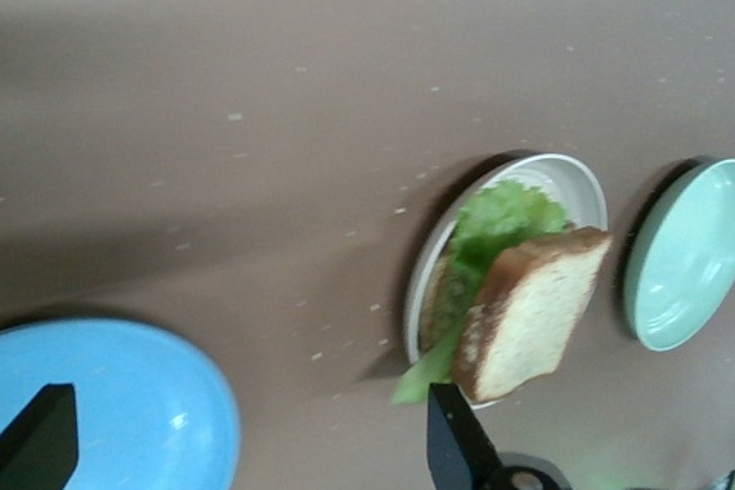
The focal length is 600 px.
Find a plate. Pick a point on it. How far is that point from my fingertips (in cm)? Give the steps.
Where the fingertips would meet: at (254, 395), depth ~ 16.4 cm
Plate: at (697, 229), depth ~ 60.3 cm
Forward = object depth - fingertip depth = 60.3 - 16.4 = 43.9 cm
Right of the fingertips ~ 42.5 cm
Down from the fingertips ~ -0.2 cm
Total distance = sqrt(forward**2 + right**2 + down**2) = sqrt(43.9**2 + 42.5**2 + (-0.2)**2) = 61.1 cm
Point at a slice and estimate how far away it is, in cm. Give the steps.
Location: (537, 288)
Edges: (483, 401), (563, 233)
Size in the image = sqrt((563 - 483)**2 + (401 - 233)**2) = 186 px
True size ~ 11.4 cm
Depth = focal length * true size / size in the image = 600 * 11.4 / 186 = 36.8 cm
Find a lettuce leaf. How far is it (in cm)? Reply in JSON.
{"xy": [507, 214], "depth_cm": 38.0}
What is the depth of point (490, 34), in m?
0.380
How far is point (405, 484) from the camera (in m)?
0.476
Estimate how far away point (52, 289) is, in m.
0.281
